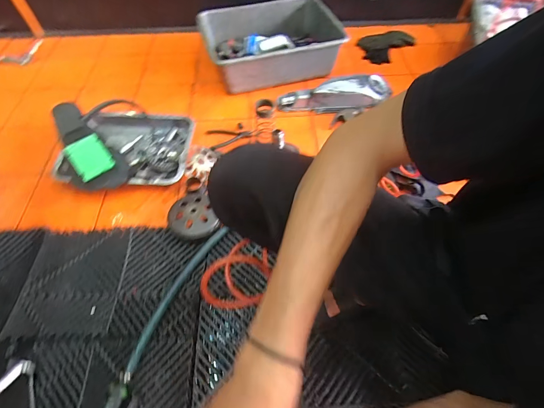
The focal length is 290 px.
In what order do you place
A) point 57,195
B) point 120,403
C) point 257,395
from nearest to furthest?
point 257,395, point 120,403, point 57,195

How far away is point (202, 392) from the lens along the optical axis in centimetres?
55.3

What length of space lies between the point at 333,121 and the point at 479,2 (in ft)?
2.080

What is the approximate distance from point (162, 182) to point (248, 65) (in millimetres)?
460

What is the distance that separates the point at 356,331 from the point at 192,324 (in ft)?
1.110

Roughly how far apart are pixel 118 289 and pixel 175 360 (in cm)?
20.7

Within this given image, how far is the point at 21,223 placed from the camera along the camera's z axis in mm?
757

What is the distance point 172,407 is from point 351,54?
3.873 feet

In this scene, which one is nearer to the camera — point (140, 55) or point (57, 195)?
point (57, 195)

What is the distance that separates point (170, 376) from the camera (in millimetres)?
569

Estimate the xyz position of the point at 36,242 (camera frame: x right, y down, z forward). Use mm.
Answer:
(-554, 92, 694)

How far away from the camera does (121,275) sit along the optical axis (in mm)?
685

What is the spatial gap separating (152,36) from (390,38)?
3.055 feet

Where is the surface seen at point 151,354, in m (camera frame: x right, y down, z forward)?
(-0.239, 0.300, 0.586)

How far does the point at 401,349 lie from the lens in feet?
1.879

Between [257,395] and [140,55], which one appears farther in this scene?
[140,55]

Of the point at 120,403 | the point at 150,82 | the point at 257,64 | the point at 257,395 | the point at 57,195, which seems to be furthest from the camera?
the point at 150,82

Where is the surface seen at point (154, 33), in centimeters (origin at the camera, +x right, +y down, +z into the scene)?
(-47.6, -69.4, 119.7)

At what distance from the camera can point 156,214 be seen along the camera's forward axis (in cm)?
80.8

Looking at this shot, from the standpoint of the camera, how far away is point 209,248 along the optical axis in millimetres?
704

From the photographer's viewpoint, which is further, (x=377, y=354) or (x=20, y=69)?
(x=20, y=69)

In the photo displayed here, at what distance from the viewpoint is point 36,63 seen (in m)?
1.078

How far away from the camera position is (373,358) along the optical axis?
1.891 feet
